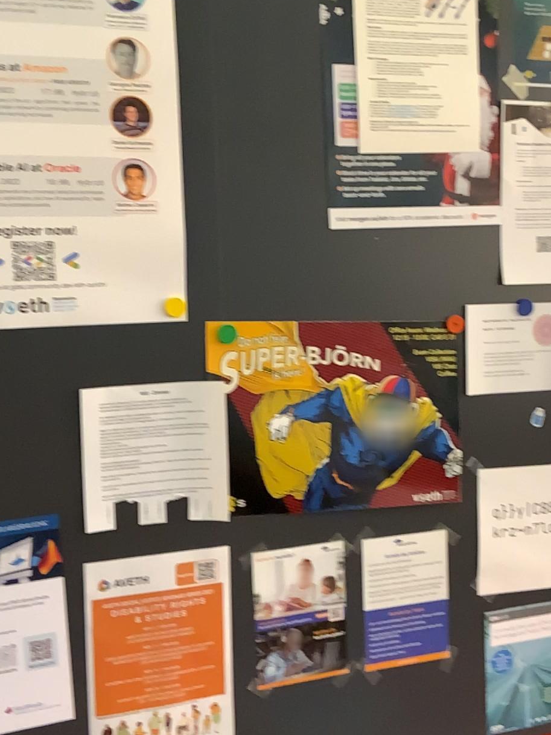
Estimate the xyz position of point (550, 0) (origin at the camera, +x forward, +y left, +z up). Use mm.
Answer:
(1530, -448, 597)

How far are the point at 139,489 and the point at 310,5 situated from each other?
76 cm

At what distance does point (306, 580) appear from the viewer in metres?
1.50

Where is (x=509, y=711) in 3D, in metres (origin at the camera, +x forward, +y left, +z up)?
(1.63, -0.40, -0.58)

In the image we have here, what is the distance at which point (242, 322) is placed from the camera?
1.44 meters

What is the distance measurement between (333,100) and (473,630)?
0.88 meters

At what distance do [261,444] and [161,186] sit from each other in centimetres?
41

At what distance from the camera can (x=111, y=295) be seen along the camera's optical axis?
53.9 inches

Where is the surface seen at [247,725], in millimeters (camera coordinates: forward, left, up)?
(1490, 42, -544)

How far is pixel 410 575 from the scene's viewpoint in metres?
1.55

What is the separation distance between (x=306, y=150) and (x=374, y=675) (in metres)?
0.83

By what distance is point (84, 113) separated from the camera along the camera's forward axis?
1333 mm

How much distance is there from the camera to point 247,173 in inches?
55.8

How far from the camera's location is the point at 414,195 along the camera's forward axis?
1.50 metres

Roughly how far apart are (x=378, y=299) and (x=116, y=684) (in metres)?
0.69

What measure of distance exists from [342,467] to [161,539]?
295mm

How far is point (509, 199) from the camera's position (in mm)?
1542

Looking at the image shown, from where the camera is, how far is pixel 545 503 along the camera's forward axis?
5.28 ft
